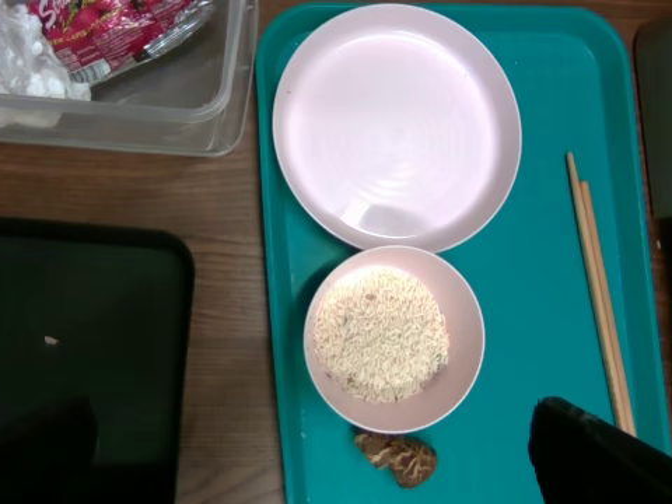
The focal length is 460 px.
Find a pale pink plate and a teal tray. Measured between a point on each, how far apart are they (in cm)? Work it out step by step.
Pale pink plate: pixel (399, 128), depth ~ 34.8 cm
Teal tray: pixel (557, 48), depth ~ 37.9 cm
Offset in the image plane ~ 15.9 cm
Depth offset = 37.9 - 34.8 = 3.1 cm
Total distance = sqrt(offset in the image plane**2 + depth offset**2) = sqrt(15.9**2 + 3.1**2) = 16.2 cm
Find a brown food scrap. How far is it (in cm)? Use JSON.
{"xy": [402, 454], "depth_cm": 30.5}
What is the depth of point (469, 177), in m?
0.35
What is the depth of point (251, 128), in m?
0.34
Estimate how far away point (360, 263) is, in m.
0.32
